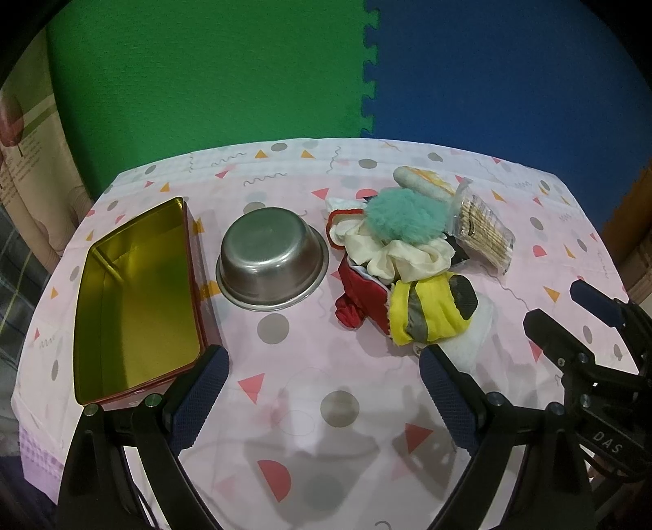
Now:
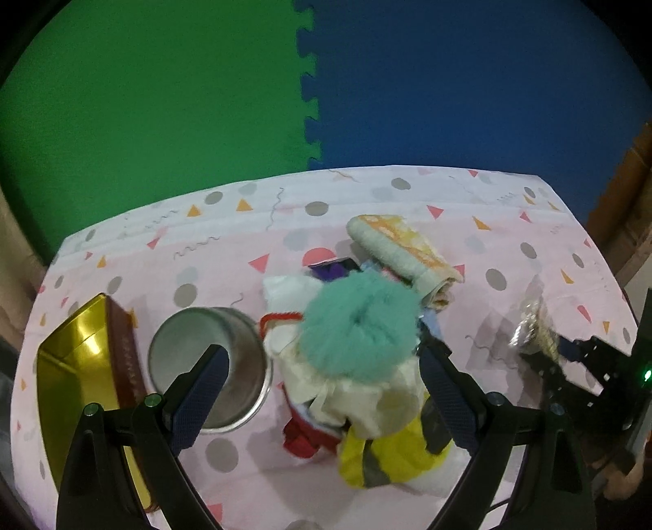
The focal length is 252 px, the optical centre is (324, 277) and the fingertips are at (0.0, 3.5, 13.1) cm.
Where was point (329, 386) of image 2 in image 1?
[383, 251]
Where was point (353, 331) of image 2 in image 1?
[407, 205]
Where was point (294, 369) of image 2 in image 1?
[358, 239]
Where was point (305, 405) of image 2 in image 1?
[362, 265]
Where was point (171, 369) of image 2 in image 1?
[247, 247]
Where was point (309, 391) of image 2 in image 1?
[367, 255]
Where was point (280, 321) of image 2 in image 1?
[345, 215]
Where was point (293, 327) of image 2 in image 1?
[355, 220]
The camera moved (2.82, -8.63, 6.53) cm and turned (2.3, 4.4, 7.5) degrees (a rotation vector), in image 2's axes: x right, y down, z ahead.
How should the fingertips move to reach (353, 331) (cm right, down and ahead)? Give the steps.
Same point in image 1: (407, 205)
Lens distortion: small
Corrected for the turn = (407, 205) rotated by (-2.3, -4.4, -7.5) degrees = (376, 209)
Parallax in y = 209 − 331 = -122 px
Pixels from centre = 209 − 277 = -68 px
Depth = (focal length × move down − pixels from centre × move ahead) / parallax = (252 × (-8.63) − (-68) × 6.53) / (-122) = (-2174.76 − (-444.04)) / (-122) = -1730.72 / (-122) = 14.2 cm
Right of the camera = (x − centre x) × depth / focal length = (353 − 324) × 14.2 / 252 = 1.6 cm
Down from the camera = (y − centre y) × depth / focal length = (331 − 277) × 14.2 / 252 = 3.0 cm
Offset = (right, down, depth) − fingertips = (1.6, 3.0, 14.2) − (0.0, 3.5, 13.1) = (1.6, -0.5, 1.1) cm
Between the fingers? maybe
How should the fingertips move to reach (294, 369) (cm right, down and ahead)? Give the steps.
Same point in image 1: (358, 239)
Lens distortion: small
Corrected for the turn = (358, 239) rotated by (-2.3, -4.4, -7.5) degrees = (334, 247)
Parallax in y = 247 − 369 = -122 px
Pixels from centre = 247 − 277 = -30 px
Depth = (focal length × move down − pixels from centre × move ahead) / parallax = (252 × (-8.63) − (-30) × 6.53) / (-122) = (-2174.76 − (-195.9)) / (-122) = -1978.86 / (-122) = 16.2 cm
Right of the camera ≈ -2.0 cm
Down from the camera ≈ 6.3 cm
Offset = (right, down, depth) − fingertips = (-2.0, 6.3, 16.2) − (0.0, 3.5, 13.1) = (-2.0, 2.8, 3.1) cm
Between the fingers? no
